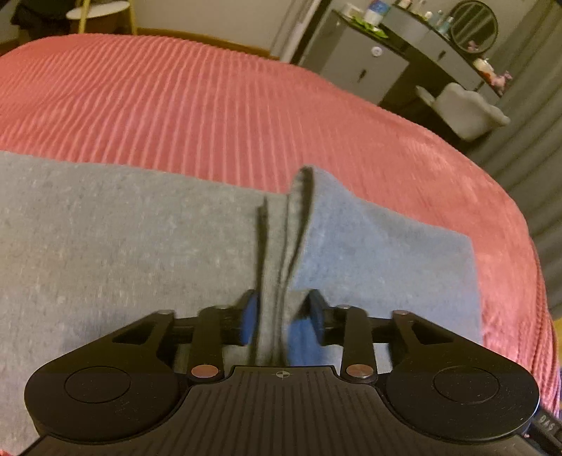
The range offset of the grey dresser seen at (355, 63) beyond the spot at pixel (188, 132) is 84.5 cm.
The range offset of the spot at pixel (389, 28) beyond the spot at pixel (95, 250) is 90.1 cm.
The range offset of the spot at pixel (248, 72) beyond the spot at pixel (132, 232) is 16.4 cm.
The range offset of the spot at pixel (439, 141) beyond the ribbed pink bedspread seen at (245, 105) is 22.5 cm.
The distance between the lens and the spot at pixel (324, 44) is 107.5 cm.
